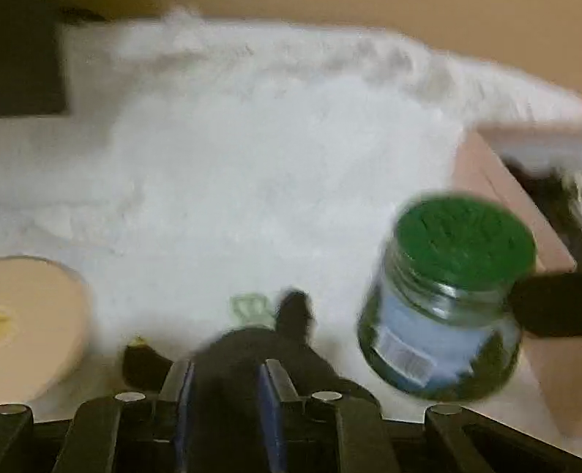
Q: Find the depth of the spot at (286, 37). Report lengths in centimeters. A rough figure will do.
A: around 37 centimeters
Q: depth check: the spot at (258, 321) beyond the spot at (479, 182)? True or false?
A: false
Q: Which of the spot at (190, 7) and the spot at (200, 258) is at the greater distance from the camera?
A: the spot at (190, 7)
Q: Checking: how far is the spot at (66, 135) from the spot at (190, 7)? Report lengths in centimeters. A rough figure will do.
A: around 14 centimeters
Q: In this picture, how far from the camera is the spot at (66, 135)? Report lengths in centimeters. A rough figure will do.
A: around 36 centimeters
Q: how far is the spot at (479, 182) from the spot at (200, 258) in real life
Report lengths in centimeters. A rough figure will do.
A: around 18 centimeters
